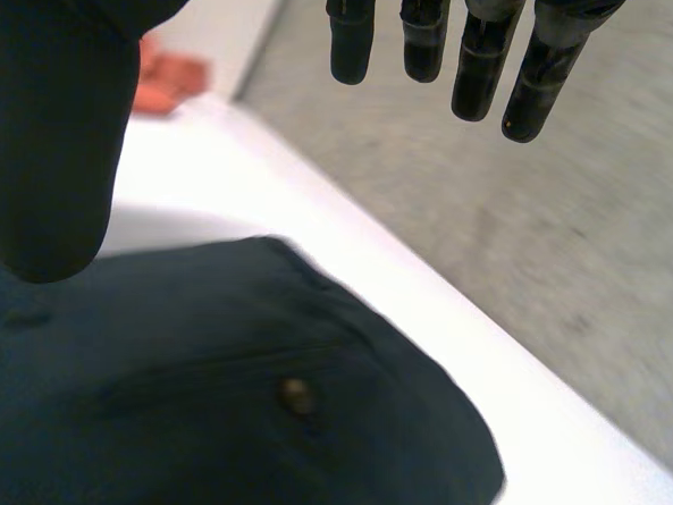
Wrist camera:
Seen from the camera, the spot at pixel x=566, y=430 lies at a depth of 476 mm.
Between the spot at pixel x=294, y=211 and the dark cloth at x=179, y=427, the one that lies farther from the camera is the spot at pixel x=294, y=211.
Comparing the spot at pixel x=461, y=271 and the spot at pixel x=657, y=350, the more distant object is the spot at pixel x=461, y=271.
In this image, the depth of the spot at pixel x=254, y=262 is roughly 403 mm.
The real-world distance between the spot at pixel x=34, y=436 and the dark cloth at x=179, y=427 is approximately 62 mm.
